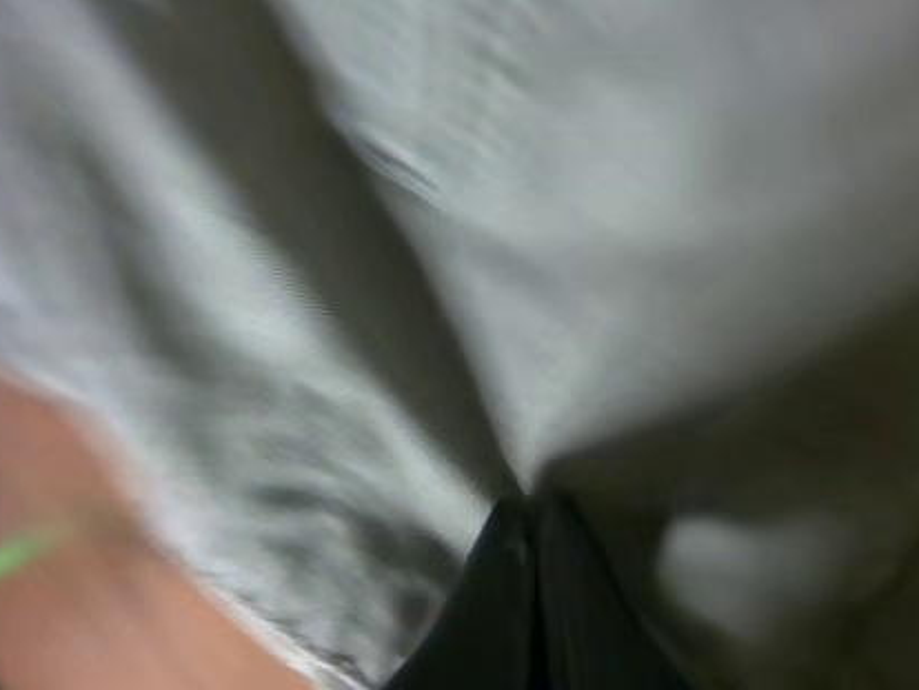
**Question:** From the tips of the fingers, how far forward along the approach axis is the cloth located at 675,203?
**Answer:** 1.5 inches

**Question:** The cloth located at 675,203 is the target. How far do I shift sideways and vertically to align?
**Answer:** right: 0.9 inches, up: 1.4 inches

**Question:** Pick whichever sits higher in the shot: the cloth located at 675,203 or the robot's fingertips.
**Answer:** the cloth located at 675,203

